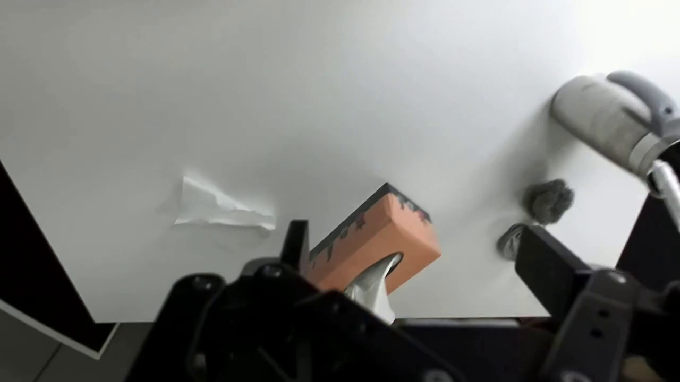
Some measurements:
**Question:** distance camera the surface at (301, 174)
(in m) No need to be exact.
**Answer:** 0.72

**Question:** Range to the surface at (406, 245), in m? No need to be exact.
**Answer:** 0.65

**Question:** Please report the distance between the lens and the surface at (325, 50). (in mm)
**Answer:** 607

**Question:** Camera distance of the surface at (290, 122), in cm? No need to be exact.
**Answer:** 67

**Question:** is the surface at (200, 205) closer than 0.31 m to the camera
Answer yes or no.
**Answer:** no

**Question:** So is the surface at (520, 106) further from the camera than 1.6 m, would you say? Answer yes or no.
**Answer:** no

